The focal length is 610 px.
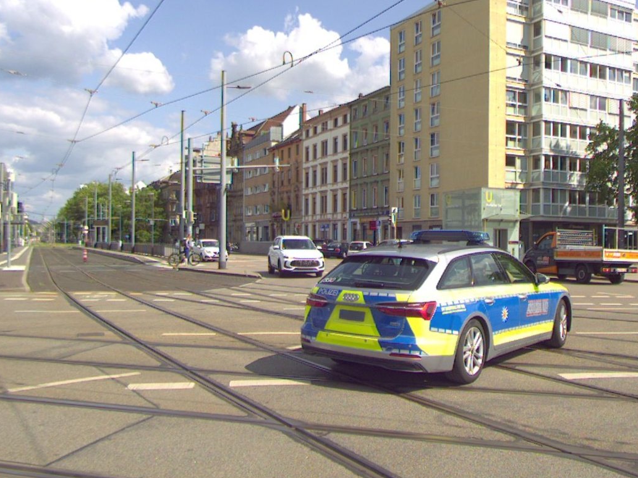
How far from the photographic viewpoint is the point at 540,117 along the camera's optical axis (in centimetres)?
4964

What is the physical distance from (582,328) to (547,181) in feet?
141

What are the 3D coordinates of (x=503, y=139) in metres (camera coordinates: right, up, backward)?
(15.57, 8.06, -50.17)

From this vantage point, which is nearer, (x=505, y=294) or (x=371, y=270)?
(x=371, y=270)

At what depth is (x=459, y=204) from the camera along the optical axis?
3381 cm

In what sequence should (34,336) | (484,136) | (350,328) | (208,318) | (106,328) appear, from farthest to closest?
(484,136) > (208,318) > (106,328) > (34,336) > (350,328)

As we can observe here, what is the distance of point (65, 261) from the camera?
3586 centimetres

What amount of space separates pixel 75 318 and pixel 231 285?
302 inches

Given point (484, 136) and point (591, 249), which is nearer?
point (591, 249)

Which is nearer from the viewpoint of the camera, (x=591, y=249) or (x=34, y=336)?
(x=34, y=336)

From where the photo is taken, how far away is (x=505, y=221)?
1311 inches

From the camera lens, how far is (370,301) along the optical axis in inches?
232

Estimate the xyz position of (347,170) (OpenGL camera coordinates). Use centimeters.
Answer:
(343, 776, -7139)

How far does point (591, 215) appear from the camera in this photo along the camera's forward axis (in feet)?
171

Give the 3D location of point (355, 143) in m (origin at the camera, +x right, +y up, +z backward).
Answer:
(4.23, 10.52, -69.55)

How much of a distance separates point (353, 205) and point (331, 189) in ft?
21.6

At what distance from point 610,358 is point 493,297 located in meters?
1.89

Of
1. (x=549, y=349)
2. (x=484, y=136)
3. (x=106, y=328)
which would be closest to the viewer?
(x=549, y=349)

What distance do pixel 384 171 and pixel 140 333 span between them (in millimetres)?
55625

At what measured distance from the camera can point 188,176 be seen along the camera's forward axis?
35363 millimetres

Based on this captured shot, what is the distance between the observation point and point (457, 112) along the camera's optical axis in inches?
2055

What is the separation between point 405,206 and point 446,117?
988 cm

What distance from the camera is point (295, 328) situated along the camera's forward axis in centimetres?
627
